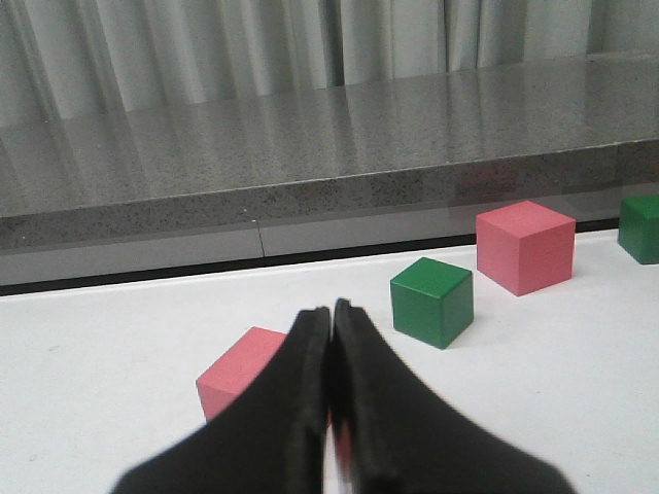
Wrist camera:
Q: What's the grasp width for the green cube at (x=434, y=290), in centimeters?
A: roughly 7.2 cm
